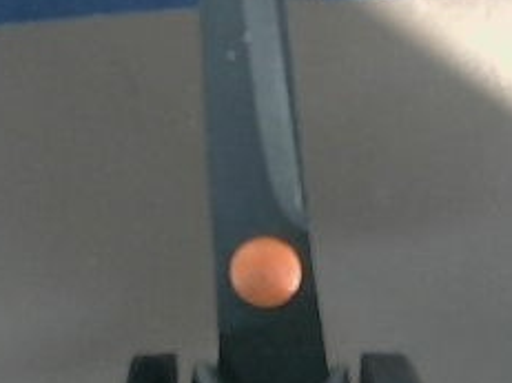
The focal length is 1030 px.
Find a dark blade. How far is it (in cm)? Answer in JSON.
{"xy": [273, 350], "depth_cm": 14.3}
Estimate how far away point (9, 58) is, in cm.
21.9
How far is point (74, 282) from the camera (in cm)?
22.6
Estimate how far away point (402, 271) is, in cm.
21.7
